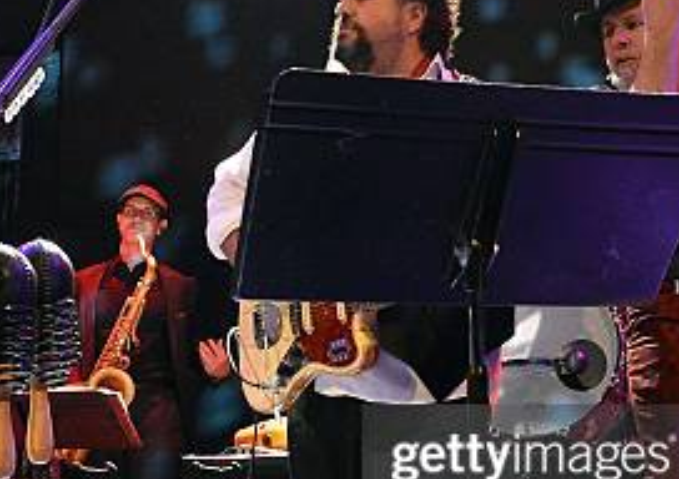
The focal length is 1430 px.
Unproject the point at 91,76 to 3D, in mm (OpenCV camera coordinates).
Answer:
(-1531, -1009, 8784)

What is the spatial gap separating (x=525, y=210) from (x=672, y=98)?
33 centimetres

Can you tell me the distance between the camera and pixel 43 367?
12.6 feet

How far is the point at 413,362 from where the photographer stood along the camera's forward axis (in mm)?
3320

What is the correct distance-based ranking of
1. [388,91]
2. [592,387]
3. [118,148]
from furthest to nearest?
[118,148] → [592,387] → [388,91]

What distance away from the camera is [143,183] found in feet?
27.8

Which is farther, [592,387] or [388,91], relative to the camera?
[592,387]

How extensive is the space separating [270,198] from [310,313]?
0.80 m

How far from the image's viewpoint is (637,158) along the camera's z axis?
8.79 feet

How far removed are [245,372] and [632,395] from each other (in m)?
0.99

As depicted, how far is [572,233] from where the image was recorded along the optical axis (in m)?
2.78

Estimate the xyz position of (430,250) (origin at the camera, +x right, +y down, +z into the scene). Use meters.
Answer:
(0.17, 0.02, 2.73)

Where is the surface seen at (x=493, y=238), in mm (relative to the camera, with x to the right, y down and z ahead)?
(286, -2, 2716)

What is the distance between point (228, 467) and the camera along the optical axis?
5.25 meters

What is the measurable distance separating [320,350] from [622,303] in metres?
0.75

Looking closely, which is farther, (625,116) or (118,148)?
(118,148)

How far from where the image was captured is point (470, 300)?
9.06 ft

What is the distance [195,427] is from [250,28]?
252 cm

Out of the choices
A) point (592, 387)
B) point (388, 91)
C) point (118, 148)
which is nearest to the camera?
point (388, 91)

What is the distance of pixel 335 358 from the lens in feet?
10.8

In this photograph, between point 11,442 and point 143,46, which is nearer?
point 11,442

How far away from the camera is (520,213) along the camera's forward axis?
272 cm

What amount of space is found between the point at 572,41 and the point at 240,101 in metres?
1.92
